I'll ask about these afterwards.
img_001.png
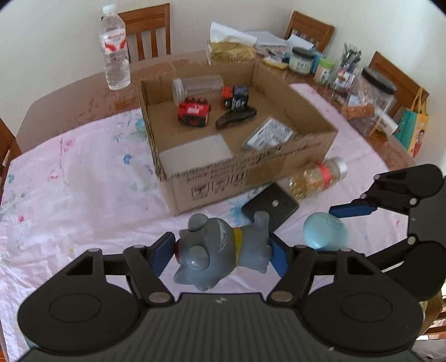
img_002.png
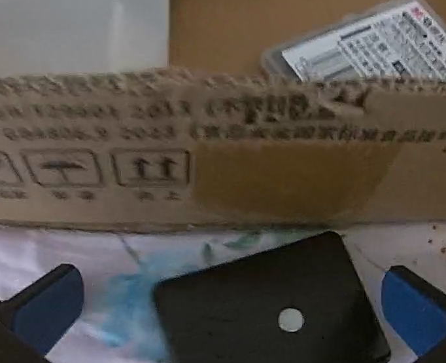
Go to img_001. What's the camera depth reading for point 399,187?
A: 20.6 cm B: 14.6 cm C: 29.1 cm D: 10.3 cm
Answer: B
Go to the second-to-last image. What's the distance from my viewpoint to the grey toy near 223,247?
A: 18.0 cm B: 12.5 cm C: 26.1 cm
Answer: B
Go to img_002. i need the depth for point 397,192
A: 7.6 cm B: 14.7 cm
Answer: B
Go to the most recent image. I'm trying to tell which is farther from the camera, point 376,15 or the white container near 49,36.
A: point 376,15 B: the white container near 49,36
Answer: A
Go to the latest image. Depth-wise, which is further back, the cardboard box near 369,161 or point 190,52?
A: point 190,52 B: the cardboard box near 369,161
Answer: A
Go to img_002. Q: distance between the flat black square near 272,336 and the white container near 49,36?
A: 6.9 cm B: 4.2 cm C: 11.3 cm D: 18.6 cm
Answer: C
